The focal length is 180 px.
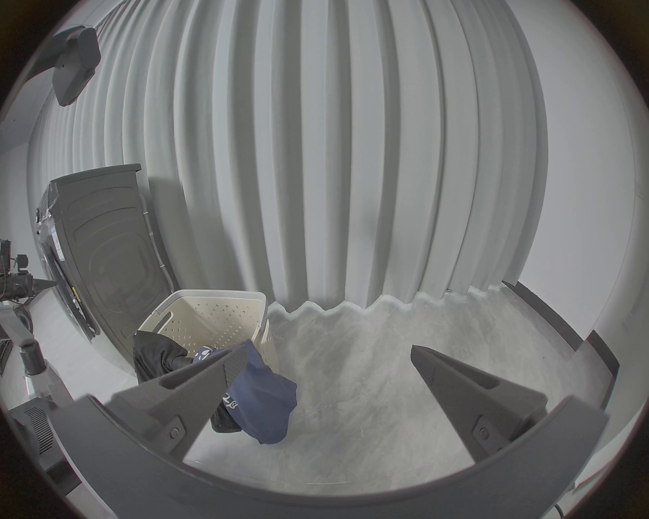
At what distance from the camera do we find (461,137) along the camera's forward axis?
56.4 cm

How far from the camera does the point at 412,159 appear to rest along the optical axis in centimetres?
64.7

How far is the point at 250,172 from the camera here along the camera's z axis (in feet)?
2.121

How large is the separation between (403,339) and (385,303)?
26.5 cm

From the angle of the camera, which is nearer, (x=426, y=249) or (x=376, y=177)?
(x=376, y=177)

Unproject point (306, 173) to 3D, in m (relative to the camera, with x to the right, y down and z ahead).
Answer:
(-0.078, -0.355, 0.678)

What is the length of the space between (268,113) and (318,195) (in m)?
0.370

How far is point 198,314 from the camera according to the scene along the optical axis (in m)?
0.549

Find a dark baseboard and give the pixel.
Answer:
(547, 314)

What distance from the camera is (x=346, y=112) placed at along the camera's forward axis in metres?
0.563

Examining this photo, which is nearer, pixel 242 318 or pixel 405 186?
pixel 242 318

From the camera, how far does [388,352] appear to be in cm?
67.7

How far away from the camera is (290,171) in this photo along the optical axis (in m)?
0.641

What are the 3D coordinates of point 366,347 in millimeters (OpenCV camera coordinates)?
(179, 386, 710)

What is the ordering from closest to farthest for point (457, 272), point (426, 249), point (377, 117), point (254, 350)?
1. point (254, 350)
2. point (377, 117)
3. point (426, 249)
4. point (457, 272)

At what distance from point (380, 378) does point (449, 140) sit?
1052mm

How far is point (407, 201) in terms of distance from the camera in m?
0.729

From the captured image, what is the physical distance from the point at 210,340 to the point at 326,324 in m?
0.535
